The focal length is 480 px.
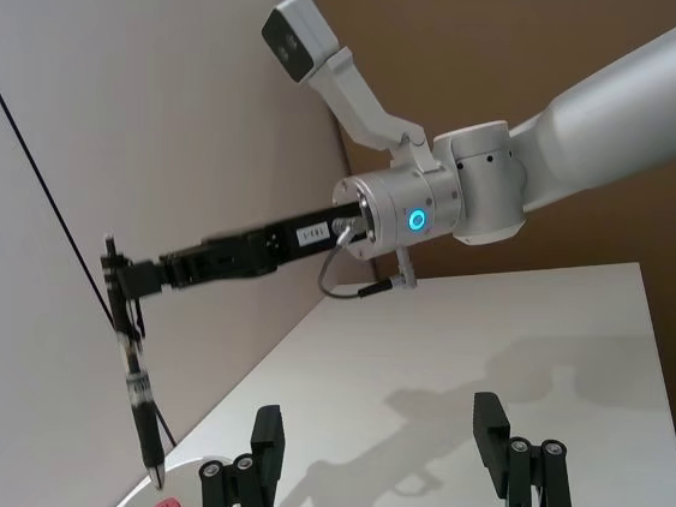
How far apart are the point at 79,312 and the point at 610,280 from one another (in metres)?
0.70

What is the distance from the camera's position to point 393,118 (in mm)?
326

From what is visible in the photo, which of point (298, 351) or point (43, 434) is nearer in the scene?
point (43, 434)

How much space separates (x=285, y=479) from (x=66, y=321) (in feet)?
0.86

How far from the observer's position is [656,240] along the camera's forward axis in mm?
707

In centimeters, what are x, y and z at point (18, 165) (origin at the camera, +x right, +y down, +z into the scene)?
(-29.3, -8.1, 44.5)

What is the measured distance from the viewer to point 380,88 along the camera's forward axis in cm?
83.3

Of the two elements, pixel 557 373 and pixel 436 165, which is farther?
pixel 557 373

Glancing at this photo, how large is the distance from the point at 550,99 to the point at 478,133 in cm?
45.6

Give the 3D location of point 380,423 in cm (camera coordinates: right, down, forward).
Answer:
(4.5, 18.0, 49.7)

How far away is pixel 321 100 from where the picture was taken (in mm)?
909

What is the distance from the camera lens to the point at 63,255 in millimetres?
472

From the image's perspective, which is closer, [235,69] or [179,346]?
[179,346]

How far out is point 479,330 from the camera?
0.64 meters

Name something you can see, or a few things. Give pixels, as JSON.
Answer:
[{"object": "pen", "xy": [136, 387]}]

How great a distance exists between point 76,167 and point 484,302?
56.4cm

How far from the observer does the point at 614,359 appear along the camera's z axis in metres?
0.51

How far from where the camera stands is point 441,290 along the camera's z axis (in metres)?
0.79
